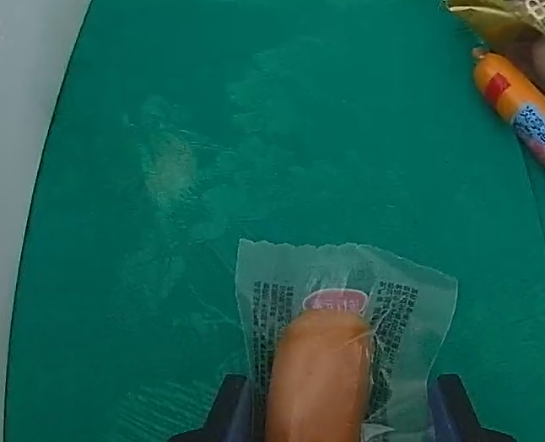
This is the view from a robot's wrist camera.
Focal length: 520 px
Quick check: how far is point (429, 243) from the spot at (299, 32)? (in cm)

around 10.5 centimeters

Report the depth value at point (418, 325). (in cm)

around 12.3 centimeters

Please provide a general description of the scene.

A sausage in a transparent printed wrapper appears at the bottom of the view, between the dark fingers of a gripper, over a scuffed green surface. In the upper right are an orange tube-shaped item with red and blue markings and part of a gold-coloured package. A pale grey area borders the green surface on the left.

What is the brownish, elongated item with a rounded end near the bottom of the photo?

A packaged sausage.

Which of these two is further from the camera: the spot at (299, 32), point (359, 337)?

the spot at (299, 32)

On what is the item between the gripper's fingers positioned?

The item is positioned on or just above a green surface.

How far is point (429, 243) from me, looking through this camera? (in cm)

around 14.5 centimeters

